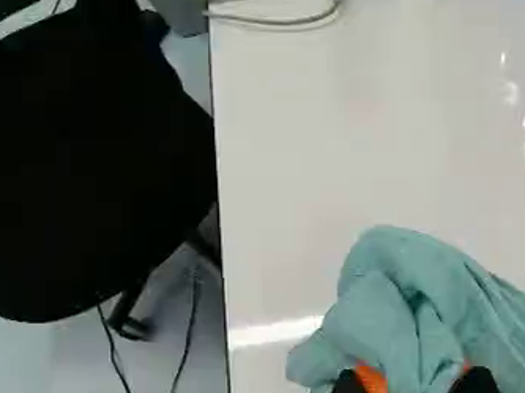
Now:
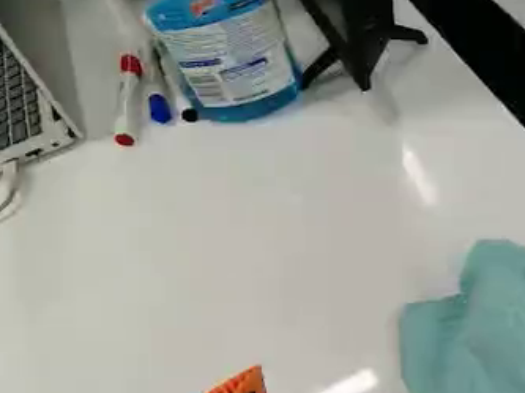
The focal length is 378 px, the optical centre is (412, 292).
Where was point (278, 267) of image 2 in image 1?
out of view
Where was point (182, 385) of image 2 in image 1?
[476, 216]
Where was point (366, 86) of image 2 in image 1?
out of view
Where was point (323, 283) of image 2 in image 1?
out of view
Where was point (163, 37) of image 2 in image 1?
out of view
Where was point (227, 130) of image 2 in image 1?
out of view
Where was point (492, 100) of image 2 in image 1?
out of view
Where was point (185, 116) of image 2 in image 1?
out of view
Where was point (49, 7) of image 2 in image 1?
out of view
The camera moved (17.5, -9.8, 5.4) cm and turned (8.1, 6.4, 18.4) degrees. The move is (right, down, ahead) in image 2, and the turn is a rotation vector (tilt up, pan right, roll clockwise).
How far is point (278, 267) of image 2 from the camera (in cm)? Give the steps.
In image 1: out of view, so can't triangulate
Depth by eye ≈ 32.0 cm
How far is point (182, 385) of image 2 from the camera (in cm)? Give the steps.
In image 1: (476, 216)
Lens distortion: small
Without the rotation = (476, 216) rotated by (-8.1, -6.4, -18.4) degrees = (415, 261)
Parallax in x = 415 − 182 = 233 px
Pixels from centre = 415 − 412 = 3 px
Depth = (focal length × move right − pixels from centre × move ahead) / parallax = (378 × 17.5 − 3 × 5.4) / 233 = (6615 − 16.2) / 233 = 6598.8 / 233 = 28.3 cm
